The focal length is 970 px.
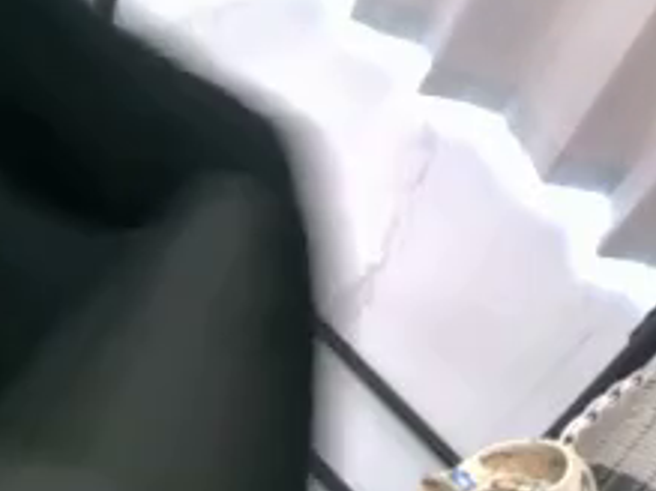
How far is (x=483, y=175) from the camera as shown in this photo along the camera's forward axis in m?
1.529

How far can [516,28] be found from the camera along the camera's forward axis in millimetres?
1447

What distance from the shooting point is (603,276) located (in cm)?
147.5

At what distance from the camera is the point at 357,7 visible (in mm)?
1597

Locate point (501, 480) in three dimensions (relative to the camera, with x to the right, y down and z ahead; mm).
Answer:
(120, 160, 662)

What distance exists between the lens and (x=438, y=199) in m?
1.482

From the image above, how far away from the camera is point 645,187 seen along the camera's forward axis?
136.8 cm

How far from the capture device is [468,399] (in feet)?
4.290

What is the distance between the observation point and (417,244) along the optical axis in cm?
142.8

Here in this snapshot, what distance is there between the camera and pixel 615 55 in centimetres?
131.7
